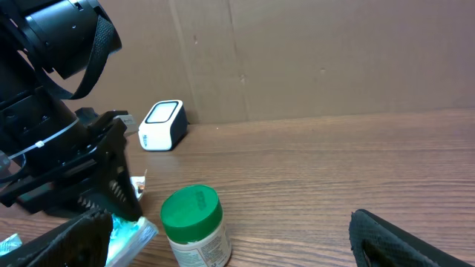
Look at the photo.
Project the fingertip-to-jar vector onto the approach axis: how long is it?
It's 116 mm.
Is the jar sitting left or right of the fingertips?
For the jar, it's left.
